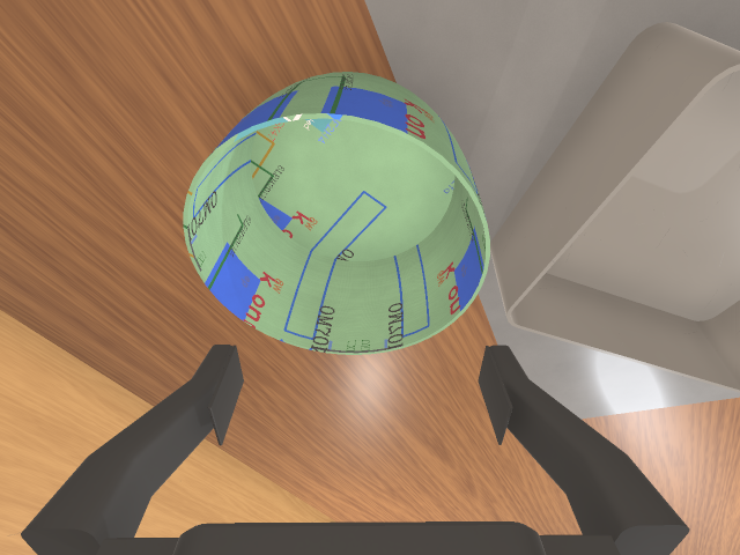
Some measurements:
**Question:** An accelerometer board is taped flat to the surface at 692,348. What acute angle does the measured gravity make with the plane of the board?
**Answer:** 0°

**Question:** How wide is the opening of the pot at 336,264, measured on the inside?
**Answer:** 6.7 inches

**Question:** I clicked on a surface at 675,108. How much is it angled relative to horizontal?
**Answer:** 89°

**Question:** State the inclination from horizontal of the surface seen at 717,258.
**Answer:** 0°

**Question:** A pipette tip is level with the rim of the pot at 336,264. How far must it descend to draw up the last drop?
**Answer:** 3.6 inches

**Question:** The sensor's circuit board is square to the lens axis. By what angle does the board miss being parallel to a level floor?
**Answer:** 43°

